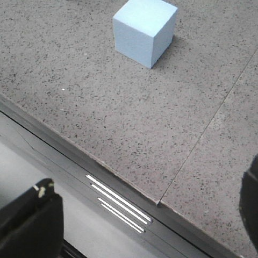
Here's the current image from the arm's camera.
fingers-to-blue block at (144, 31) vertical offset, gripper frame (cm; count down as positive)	-6
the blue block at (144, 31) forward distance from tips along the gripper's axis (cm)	23
